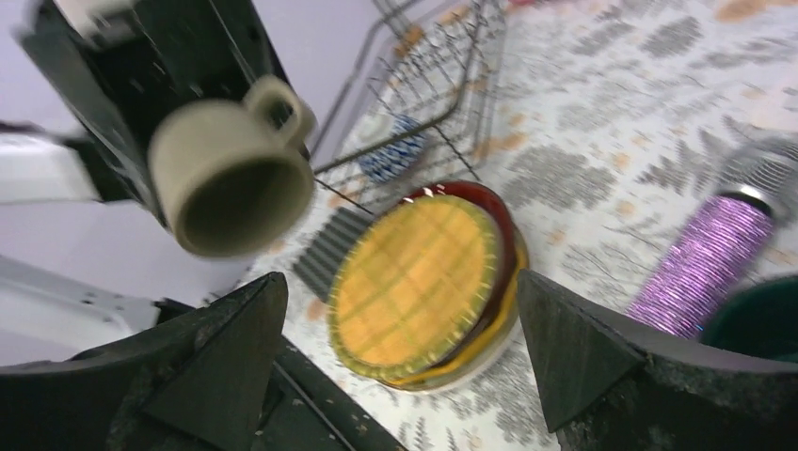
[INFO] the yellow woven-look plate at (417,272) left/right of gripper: right
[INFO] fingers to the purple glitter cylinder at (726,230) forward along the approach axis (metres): 0.08
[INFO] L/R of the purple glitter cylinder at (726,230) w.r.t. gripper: right
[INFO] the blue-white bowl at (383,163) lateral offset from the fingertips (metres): left by 0.03
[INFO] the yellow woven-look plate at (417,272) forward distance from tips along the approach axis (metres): 0.13
